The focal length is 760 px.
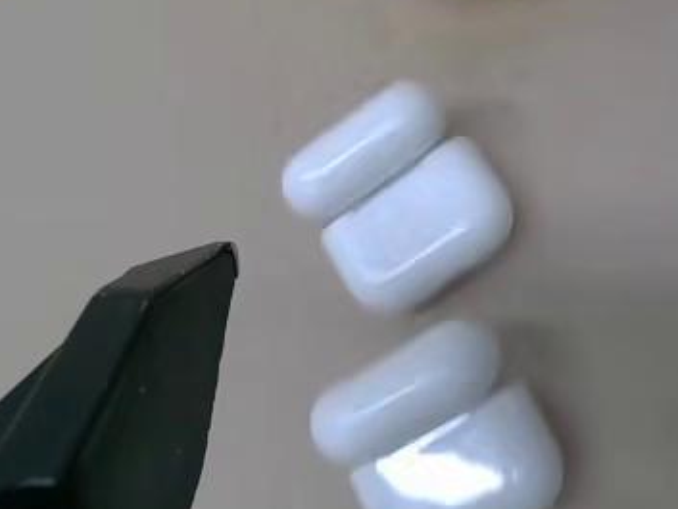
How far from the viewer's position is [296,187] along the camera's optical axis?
0.200 m

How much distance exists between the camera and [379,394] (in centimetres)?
17.8

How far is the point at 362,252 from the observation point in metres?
0.195

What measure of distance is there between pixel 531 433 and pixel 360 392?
0.041 metres

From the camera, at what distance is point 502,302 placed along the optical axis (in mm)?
190

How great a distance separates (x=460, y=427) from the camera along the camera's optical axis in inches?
6.93

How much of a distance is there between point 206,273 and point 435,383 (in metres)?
0.096

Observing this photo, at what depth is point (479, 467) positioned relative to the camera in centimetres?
17.1

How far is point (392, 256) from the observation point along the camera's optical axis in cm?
19.0

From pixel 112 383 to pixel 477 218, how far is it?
0.420 feet

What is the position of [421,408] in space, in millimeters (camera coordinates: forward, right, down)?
(176, 19, 36)

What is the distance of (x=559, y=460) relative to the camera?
170 mm

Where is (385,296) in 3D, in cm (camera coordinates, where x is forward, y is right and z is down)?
(19.2, 1.2, 1.1)

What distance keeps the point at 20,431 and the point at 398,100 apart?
0.462 ft

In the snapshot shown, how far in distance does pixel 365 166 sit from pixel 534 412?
7.2 centimetres

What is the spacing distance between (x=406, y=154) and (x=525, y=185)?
0.033m

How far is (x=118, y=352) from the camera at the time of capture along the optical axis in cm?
6.9

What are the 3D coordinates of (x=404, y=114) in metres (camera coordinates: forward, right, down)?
(0.185, 0.016, -0.034)
